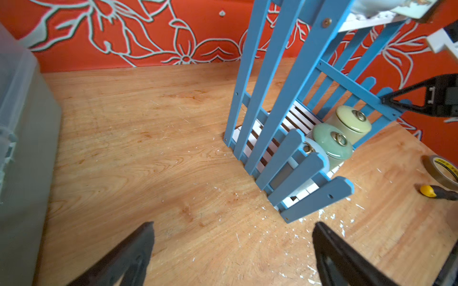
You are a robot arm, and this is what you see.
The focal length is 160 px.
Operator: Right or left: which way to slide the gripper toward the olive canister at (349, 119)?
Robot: Right.
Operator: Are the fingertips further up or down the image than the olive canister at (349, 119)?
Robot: Down.
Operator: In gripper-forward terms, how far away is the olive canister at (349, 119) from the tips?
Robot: Approximately 10.2 inches.
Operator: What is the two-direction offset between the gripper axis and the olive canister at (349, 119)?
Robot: 9.8 inches to the right, 1.3 inches down.
